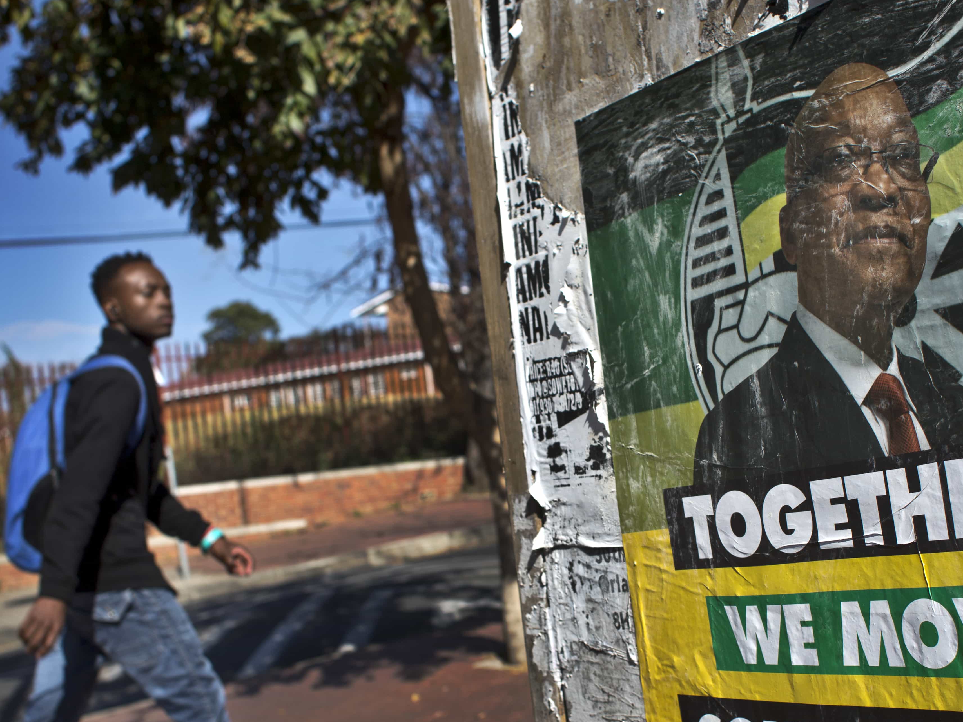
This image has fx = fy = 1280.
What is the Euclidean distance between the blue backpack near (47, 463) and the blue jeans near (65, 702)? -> 1.9 ft
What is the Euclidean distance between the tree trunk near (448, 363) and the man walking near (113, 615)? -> 6.3 ft
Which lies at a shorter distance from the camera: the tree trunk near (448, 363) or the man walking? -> The man walking
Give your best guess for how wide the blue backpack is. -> 0.9 ft
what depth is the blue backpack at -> 10.1 ft
